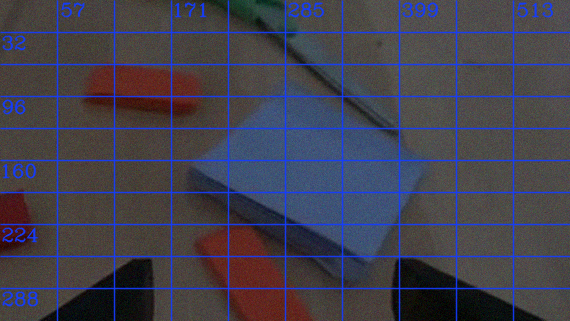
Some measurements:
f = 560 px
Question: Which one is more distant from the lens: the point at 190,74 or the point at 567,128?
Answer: the point at 567,128

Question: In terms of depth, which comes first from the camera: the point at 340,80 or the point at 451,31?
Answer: the point at 340,80

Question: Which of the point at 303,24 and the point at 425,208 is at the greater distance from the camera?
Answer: the point at 303,24

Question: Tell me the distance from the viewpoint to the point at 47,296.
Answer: 17.5 centimetres

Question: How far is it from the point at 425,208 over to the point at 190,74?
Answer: 11.8 centimetres

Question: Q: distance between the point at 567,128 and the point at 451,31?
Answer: 8.2 centimetres

